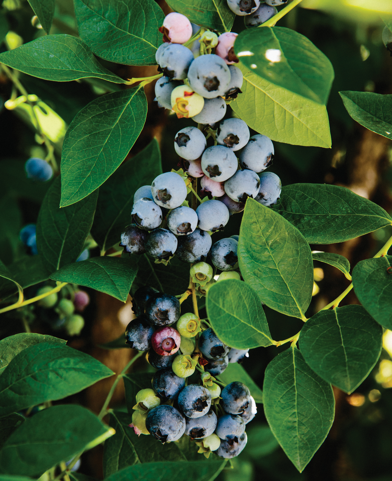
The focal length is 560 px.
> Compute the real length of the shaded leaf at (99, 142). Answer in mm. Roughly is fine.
56 millimeters.
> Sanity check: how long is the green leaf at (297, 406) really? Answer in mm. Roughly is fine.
45 millimeters.
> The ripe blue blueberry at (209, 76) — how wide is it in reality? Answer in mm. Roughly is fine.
15 millimeters.
